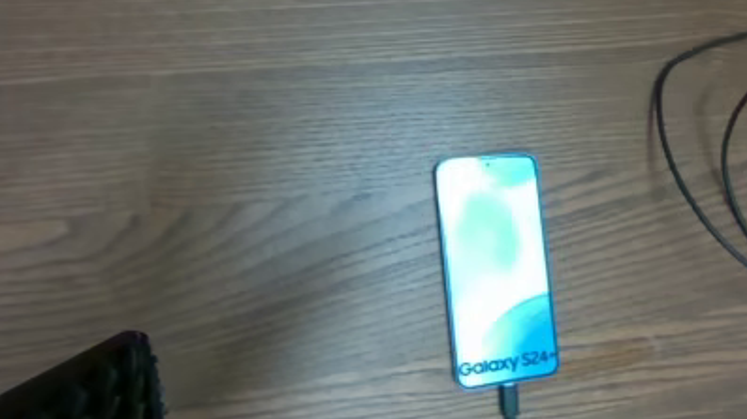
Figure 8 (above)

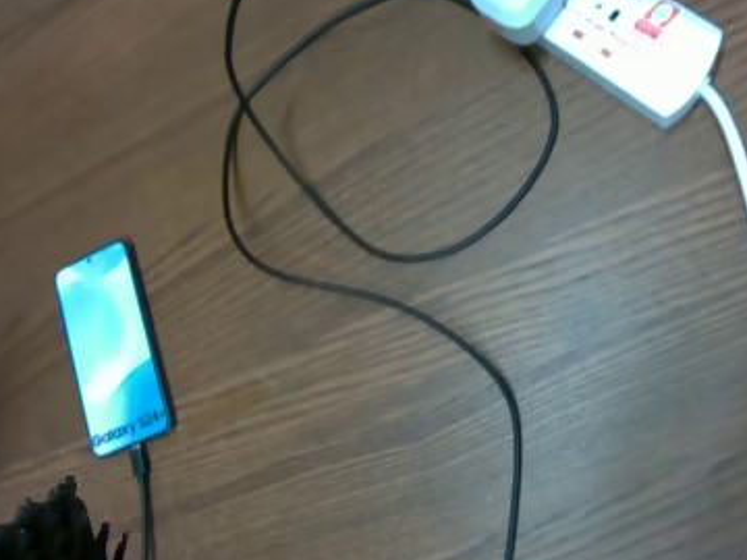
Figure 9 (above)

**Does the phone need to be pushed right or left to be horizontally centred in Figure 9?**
Right.

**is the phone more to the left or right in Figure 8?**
Right.

